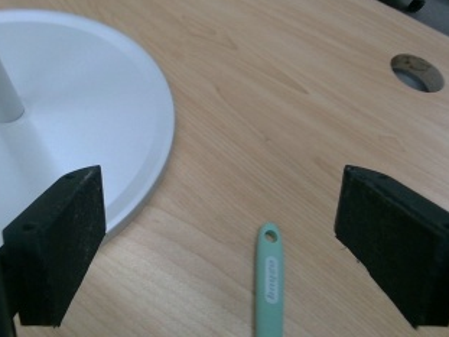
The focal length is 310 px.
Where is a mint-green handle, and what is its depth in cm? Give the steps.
Pixel: (270, 255)
Opposite edges: (256, 279), (283, 279)
Span in the image = 283 − 256 = 27 px
Real span ≈ 1.5 cm
Depth = focal length × real span ÷ span in the image = 310 × 1.5 ÷ 27 = 17.2 cm
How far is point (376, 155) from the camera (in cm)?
22.6
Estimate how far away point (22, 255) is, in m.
0.063
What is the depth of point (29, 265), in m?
0.063
